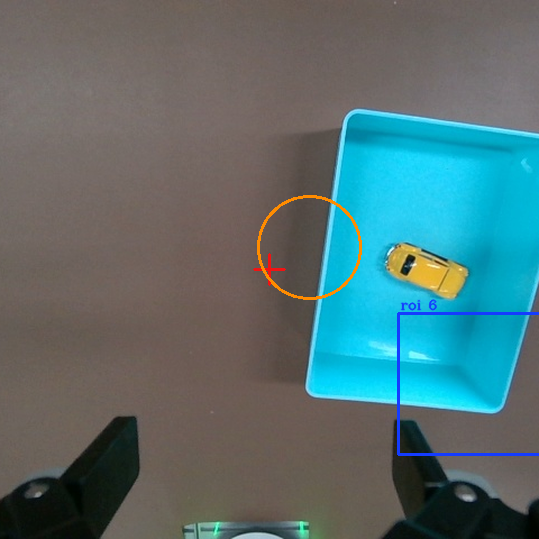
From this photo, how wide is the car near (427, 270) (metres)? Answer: 0.043
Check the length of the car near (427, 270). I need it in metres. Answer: 0.104
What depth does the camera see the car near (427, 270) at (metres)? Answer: 0.537
